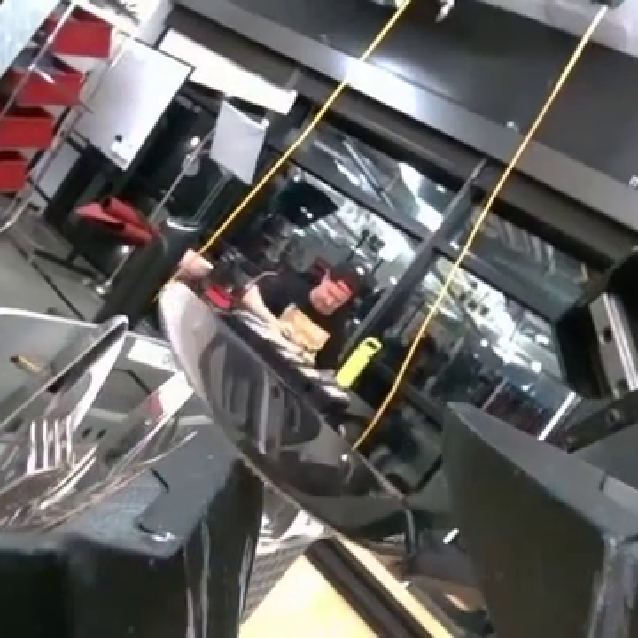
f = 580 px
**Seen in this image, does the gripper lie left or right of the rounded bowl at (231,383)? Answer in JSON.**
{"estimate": "right"}

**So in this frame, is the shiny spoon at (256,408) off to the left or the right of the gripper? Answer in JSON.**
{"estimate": "left"}

